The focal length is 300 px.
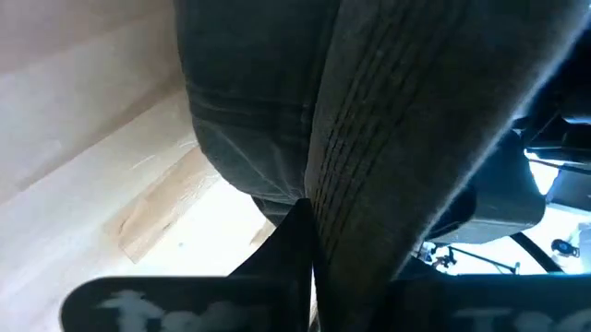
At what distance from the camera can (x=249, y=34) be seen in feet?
0.371

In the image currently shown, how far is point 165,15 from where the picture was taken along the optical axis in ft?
0.589

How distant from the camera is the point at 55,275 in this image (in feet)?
0.541

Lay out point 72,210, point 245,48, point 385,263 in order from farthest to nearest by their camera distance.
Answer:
point 72,210
point 245,48
point 385,263

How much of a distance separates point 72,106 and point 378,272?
0.167 meters

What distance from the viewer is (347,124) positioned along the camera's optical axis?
0.085 metres

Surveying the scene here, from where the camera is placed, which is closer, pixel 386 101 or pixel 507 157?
pixel 386 101

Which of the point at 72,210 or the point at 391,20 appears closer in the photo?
the point at 391,20

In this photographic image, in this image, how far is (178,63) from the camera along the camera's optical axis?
19.6 cm

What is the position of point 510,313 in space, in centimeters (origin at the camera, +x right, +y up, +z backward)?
(2.5, -1.7, -3.5)

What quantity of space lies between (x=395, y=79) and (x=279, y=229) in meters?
0.047

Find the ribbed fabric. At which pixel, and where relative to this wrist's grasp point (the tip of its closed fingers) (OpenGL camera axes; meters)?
[370,166], offset (0.009, 0.019, 0.033)

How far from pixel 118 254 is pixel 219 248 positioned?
10.5 centimetres

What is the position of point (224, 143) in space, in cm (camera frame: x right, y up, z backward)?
(-3.3, 1.1, -14.0)

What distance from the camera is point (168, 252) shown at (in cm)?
23.3

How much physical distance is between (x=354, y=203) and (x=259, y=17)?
0.251 ft

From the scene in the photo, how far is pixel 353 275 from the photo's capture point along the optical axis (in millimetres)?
69

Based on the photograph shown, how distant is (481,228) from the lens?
125mm
